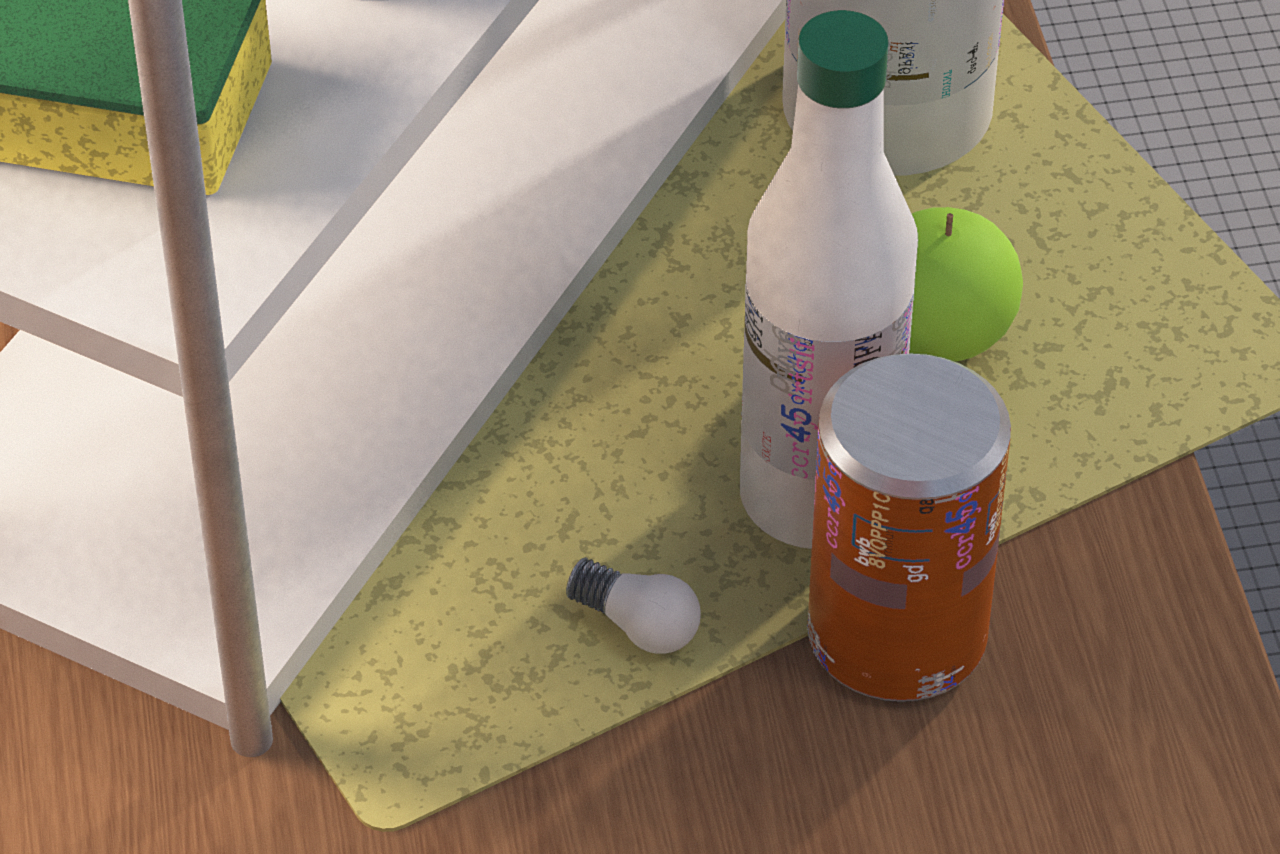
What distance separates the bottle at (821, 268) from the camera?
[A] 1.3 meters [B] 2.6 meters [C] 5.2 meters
[A] 1.3 meters
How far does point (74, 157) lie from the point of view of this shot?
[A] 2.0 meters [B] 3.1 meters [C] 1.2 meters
[C] 1.2 meters
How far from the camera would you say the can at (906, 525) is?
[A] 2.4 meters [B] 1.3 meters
[B] 1.3 meters
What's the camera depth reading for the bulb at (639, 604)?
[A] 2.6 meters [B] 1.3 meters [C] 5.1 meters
[B] 1.3 meters
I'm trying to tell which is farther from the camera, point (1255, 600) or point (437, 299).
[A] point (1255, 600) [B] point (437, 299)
[A] point (1255, 600)
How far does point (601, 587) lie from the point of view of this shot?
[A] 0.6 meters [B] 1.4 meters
[B] 1.4 meters
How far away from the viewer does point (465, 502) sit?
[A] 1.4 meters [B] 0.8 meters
[A] 1.4 meters
